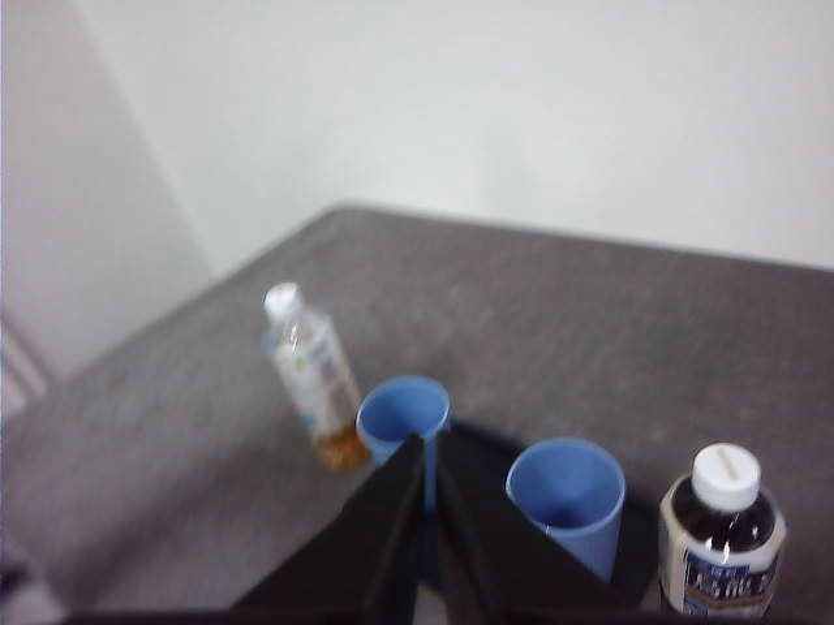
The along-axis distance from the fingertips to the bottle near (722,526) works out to 14.7 centimeters.
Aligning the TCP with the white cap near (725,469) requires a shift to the right.
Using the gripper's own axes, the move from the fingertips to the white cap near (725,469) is 15.6 centimeters to the right, 11.8 centimeters down and 15.5 centimeters forward.
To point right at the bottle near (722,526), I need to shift 15.7 centimeters to the right and 15.0 centimeters down.
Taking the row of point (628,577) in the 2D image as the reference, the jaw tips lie above it.
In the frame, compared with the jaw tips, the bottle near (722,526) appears lower.
